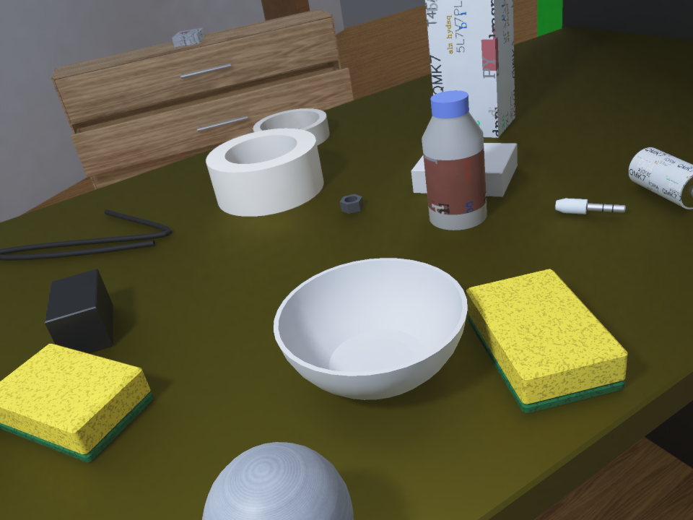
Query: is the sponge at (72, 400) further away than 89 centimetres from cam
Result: No.
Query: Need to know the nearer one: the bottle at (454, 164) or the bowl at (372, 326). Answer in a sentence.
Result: I'd say the bowl.
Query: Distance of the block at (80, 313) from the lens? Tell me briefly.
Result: Roughly 45.5 centimetres from the viewpoint.
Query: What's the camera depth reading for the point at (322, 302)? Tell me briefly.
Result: 43.3 centimetres, roughly.
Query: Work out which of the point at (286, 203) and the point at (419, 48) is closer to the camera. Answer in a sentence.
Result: The point at (286, 203) is closer to the camera.
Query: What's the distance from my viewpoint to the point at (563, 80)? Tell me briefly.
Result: Roughly 83.8 centimetres.
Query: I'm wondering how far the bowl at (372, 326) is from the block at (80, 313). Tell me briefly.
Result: Around 21.0 centimetres, point to point.
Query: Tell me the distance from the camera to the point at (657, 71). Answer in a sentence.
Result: The depth is 81.0 centimetres.
